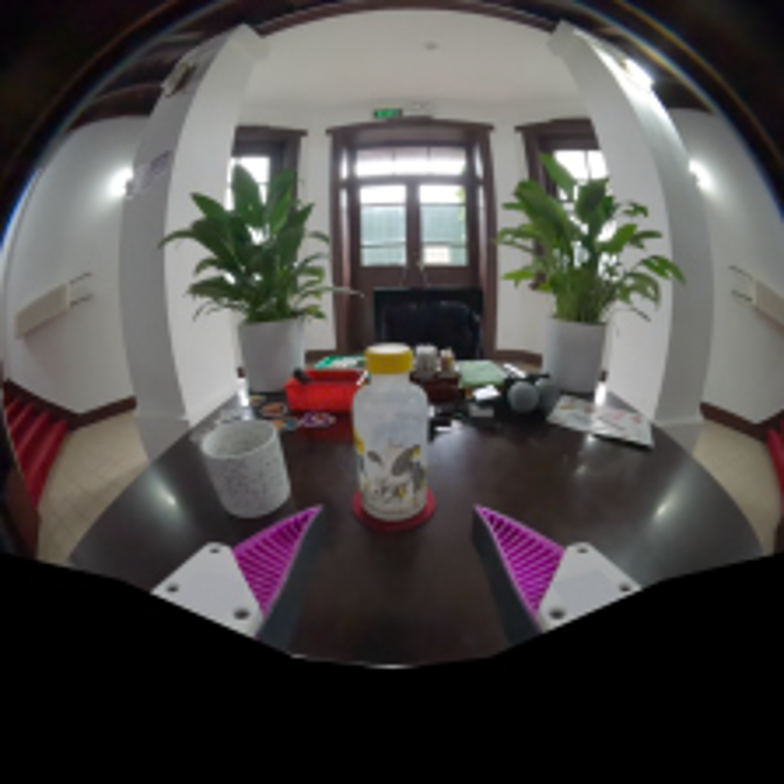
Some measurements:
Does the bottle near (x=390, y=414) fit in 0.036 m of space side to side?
No
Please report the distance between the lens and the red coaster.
Roughly 0.300 m
